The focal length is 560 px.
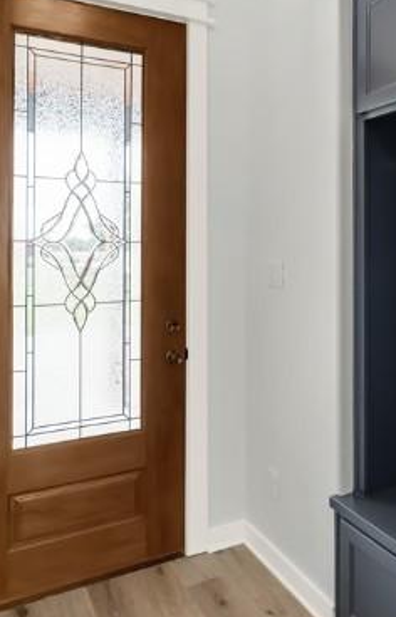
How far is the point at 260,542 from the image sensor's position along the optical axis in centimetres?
263

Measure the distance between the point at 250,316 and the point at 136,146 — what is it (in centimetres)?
93

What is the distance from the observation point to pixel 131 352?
2436mm

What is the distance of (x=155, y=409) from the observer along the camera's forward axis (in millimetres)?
2504

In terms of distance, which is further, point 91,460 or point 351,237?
point 91,460

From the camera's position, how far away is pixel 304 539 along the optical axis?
2.32 metres

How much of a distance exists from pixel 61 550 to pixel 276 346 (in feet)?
3.85

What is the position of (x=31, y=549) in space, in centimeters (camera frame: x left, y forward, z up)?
(63, 237, -90)

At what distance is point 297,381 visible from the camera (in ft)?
7.48

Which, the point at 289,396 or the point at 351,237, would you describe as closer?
the point at 351,237

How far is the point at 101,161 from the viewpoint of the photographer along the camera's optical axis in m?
2.28

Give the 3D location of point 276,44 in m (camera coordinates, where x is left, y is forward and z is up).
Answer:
(-0.34, 2.29, 1.16)

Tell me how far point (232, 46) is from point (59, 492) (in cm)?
205

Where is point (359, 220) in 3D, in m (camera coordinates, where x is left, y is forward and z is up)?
(-0.58, 1.95, 0.32)

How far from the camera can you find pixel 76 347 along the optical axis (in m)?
2.34

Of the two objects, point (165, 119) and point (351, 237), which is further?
point (165, 119)

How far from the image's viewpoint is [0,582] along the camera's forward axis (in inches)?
91.8

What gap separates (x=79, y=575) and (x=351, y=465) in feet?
3.94

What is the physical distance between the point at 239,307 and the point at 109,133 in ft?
3.22

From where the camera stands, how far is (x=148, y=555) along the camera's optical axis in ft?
8.49

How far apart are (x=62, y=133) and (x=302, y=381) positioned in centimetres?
137
